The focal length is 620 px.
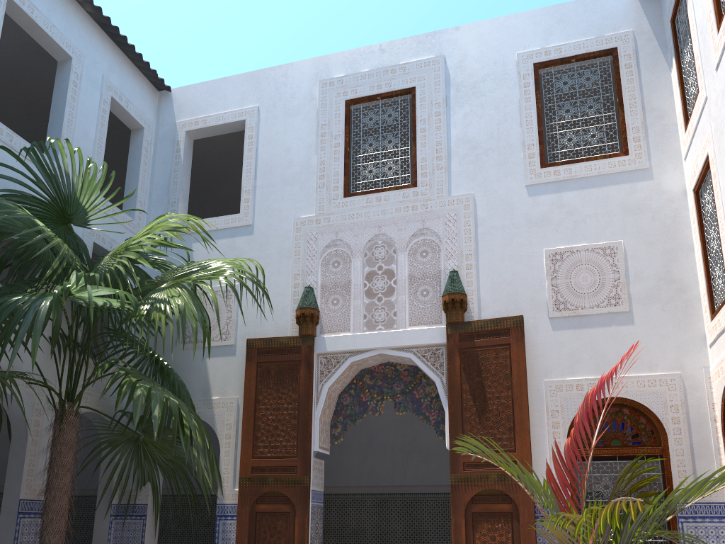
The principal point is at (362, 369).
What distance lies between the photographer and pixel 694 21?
3996 millimetres

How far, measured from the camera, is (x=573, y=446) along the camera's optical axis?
3531 mm

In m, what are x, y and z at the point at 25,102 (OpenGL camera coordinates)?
(-3.51, 2.78, -6.45)

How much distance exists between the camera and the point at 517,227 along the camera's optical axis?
4.82 meters

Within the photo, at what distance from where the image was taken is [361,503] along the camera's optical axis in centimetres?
749

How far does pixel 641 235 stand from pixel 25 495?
15.7 ft

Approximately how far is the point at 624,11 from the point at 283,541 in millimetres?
4985

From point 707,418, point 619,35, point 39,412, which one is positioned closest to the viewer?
point 707,418

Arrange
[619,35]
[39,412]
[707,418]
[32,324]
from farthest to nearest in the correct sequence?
[619,35], [39,412], [707,418], [32,324]

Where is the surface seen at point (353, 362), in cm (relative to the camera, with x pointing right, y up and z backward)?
(-7, 6, -499)

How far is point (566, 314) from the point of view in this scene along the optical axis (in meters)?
4.54

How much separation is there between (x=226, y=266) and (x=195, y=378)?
1.60 meters

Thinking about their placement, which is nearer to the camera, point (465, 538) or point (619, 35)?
point (465, 538)

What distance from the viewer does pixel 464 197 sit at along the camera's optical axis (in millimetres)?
5007

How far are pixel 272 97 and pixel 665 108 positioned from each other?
3.39 meters

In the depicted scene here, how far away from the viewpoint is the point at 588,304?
452cm

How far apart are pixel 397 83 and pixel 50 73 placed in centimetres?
341

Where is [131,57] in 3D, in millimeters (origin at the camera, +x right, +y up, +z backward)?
(-2221, 2999, -5959)

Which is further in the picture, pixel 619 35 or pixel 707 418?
pixel 619 35

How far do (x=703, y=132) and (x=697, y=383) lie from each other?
1.64 meters

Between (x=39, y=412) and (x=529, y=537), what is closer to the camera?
(x=529, y=537)

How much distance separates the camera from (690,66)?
4553 millimetres

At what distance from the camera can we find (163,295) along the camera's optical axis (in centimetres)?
393
